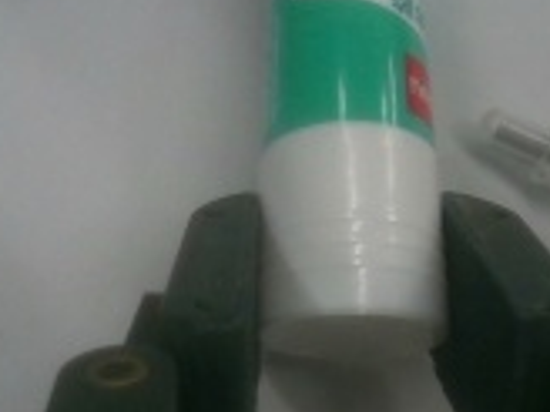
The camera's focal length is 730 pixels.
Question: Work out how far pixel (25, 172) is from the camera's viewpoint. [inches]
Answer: Maybe 5.1 in.

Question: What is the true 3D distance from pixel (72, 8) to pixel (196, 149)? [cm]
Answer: roughly 3.9 cm

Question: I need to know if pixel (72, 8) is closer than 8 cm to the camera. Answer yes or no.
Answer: No

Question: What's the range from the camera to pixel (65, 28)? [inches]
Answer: It's 5.5 in away.

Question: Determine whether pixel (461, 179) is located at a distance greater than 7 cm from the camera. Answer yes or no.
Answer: Yes

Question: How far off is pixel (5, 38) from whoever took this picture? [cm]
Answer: The camera is 13.8 cm from pixel (5, 38).

